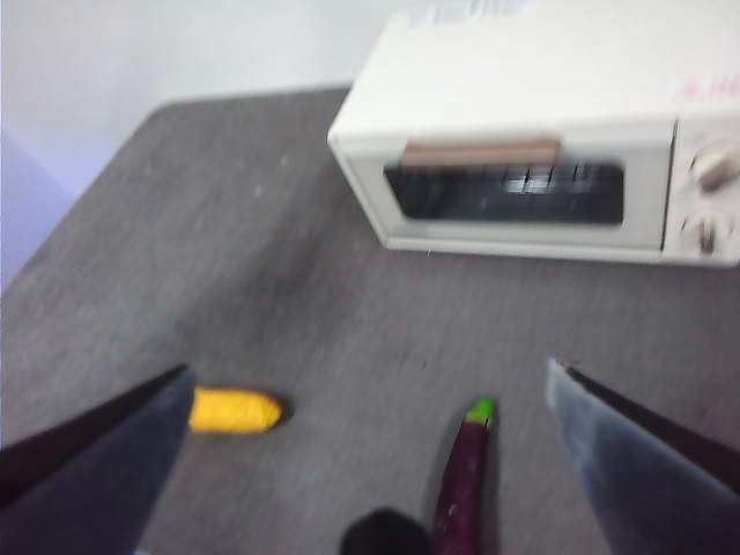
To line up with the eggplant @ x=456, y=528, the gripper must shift right.
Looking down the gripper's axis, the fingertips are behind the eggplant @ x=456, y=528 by twenty centimetres.
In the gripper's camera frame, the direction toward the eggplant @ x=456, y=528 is down.
